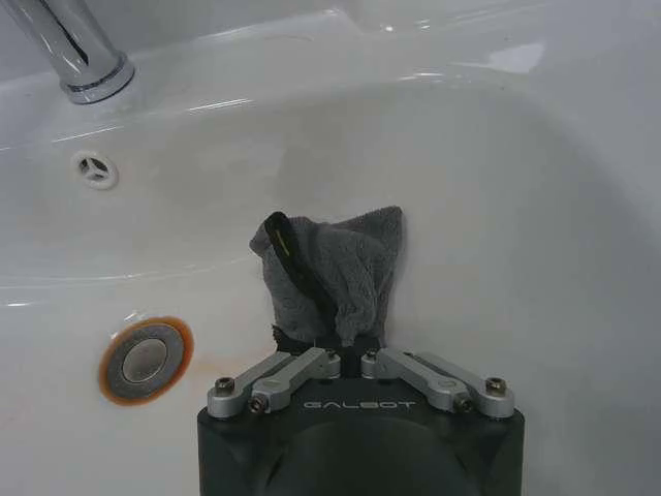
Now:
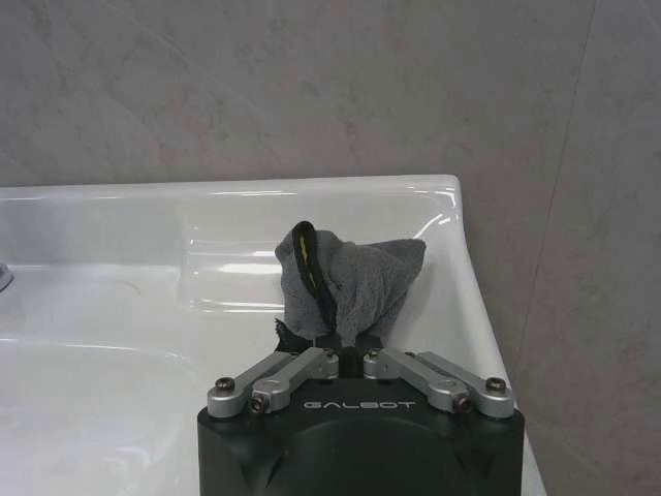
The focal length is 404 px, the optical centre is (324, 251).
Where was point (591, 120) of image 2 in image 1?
out of view
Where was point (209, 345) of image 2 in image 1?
[451, 56]
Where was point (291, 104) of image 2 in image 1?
out of view
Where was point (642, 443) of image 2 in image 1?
out of view
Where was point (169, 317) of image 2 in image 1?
[373, 48]
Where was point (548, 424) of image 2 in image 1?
out of view
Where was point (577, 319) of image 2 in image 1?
out of view
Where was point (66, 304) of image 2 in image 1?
[227, 69]
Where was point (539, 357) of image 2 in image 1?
out of view
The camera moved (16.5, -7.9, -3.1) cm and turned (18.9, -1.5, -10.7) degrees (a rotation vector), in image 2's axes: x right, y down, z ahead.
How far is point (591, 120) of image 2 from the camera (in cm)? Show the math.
Same point in image 1: out of view, so can't triangulate
Depth by eye ≈ 28.2 cm
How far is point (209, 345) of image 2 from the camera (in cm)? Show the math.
Same point in image 1: (451, 56)
Lens distortion: small
Corrected for the turn = (451, 56) rotated by (-18.9, 1.5, 10.7) degrees = (471, 226)
Disparity in x = 471 - 209 = 262 px
Pixels from centre = 471 - 324 = 147 px
Depth = (focal length · move right - pixels from centre · move ahead) / disparity = (404 · 16.5 - 147 · (-3.1)) / 262 = (6666 - (-455.7)) / 262 = 7121.7 / 262 = 27.2 cm
